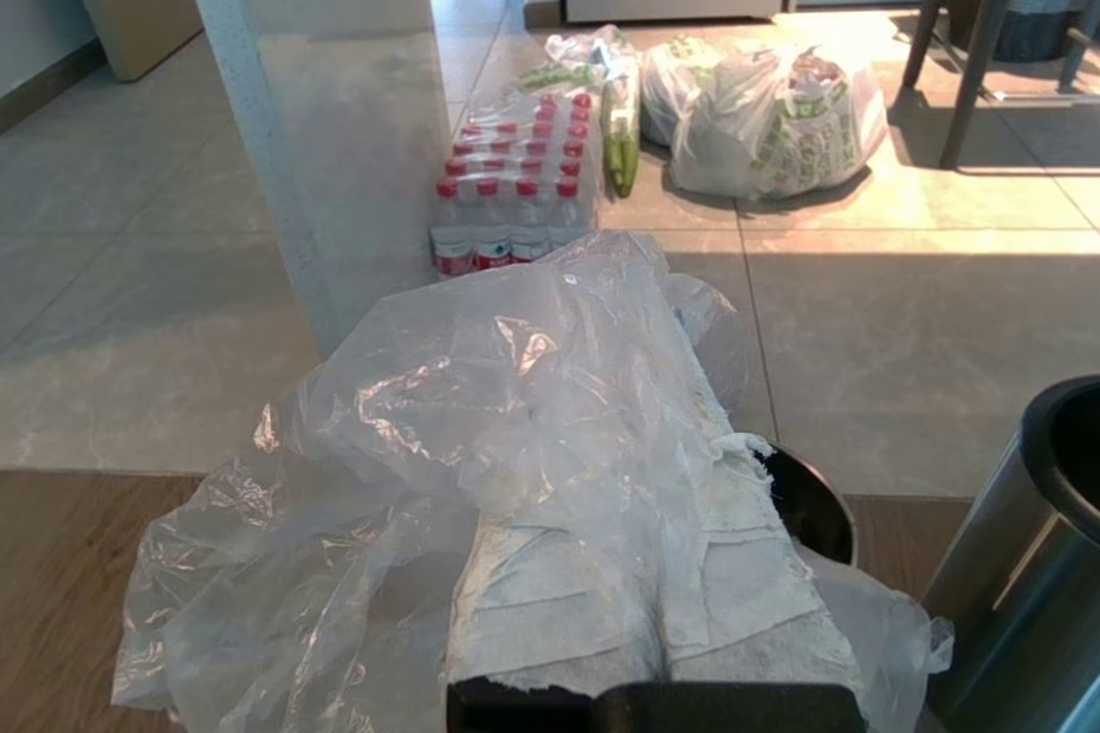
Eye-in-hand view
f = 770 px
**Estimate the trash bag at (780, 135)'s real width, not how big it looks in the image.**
~0.27 metres

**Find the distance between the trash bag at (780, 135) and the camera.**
~1.36 metres

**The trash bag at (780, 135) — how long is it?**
~0.38 metres

